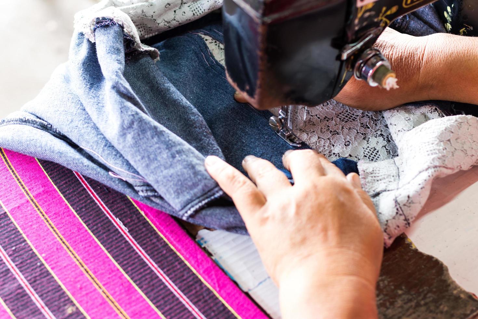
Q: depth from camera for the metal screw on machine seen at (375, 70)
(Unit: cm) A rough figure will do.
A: ~33 centimeters
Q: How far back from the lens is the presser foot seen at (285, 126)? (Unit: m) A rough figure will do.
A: ~0.41 meters
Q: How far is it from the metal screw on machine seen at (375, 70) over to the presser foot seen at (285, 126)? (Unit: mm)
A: ~98 millimeters
